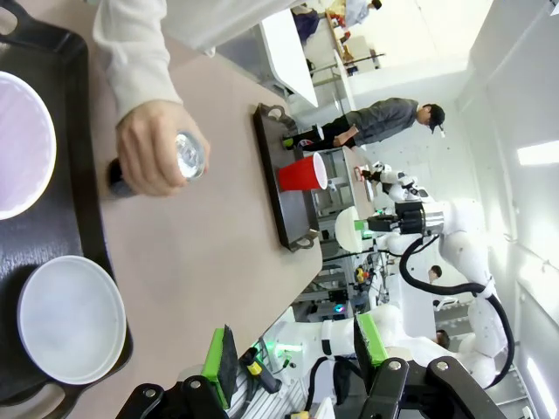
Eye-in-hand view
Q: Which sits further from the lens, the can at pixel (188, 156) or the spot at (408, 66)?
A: the spot at (408, 66)
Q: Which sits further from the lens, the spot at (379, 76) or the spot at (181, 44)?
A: the spot at (379, 76)
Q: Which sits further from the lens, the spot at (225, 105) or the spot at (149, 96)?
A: the spot at (225, 105)
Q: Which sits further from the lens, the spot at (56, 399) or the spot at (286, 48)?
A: the spot at (286, 48)
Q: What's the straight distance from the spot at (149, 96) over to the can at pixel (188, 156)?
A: ~7.3 cm
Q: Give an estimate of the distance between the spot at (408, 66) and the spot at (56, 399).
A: ~414.2 cm
